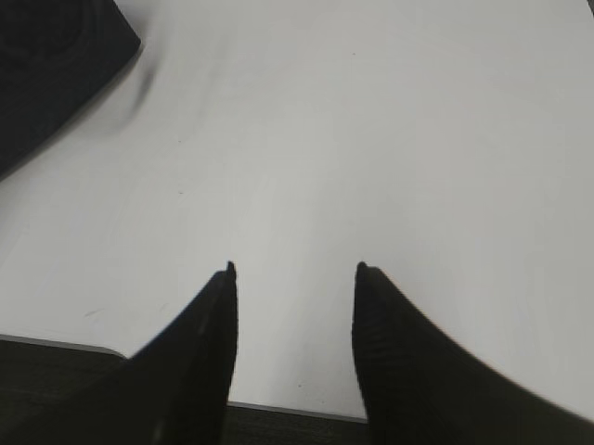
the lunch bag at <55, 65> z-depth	39.8cm.
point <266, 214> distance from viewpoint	39.7cm.
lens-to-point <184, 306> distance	34.9cm.
